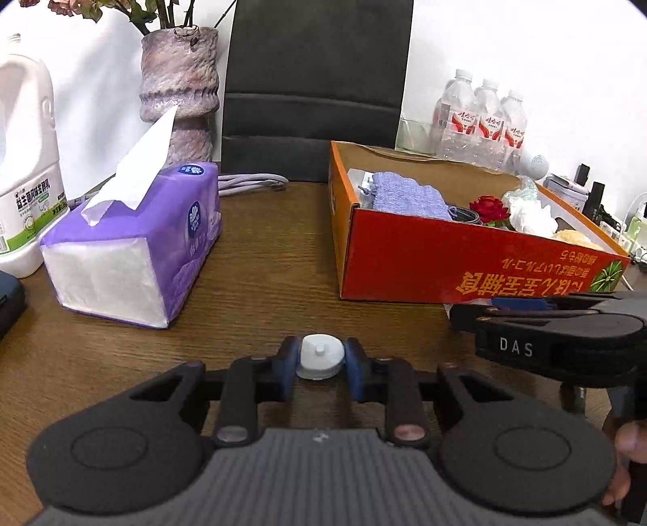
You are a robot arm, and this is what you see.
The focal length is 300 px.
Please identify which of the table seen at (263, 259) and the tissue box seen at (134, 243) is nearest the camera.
The tissue box.
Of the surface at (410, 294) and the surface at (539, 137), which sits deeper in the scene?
The surface at (539, 137).
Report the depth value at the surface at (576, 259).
19.2 centimeters.
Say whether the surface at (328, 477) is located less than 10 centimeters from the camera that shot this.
Yes.
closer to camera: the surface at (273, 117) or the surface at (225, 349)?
The surface at (225, 349).
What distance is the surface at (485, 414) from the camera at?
6.0 centimeters.
